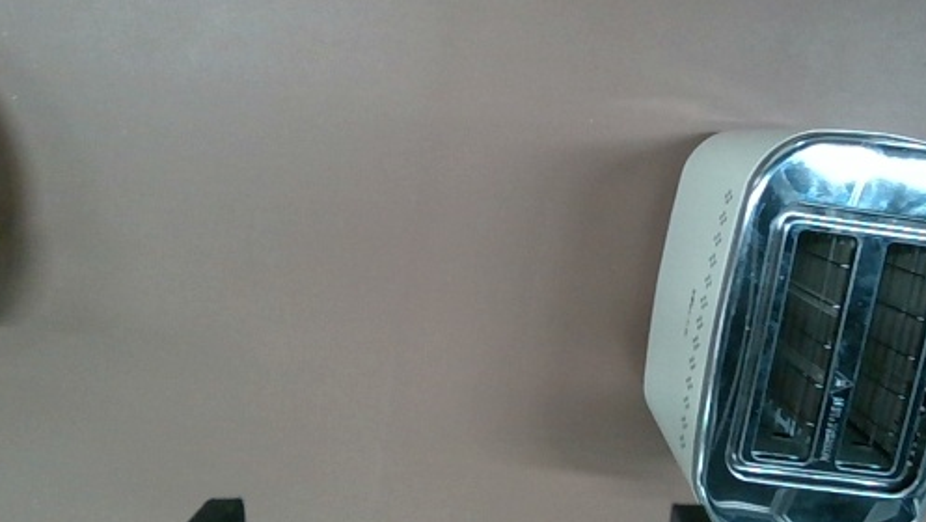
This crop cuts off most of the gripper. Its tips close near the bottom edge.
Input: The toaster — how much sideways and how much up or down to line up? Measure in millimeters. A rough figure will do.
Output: 198 mm to the right, 14 mm up.
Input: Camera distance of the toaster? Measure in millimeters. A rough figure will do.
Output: 425 mm.
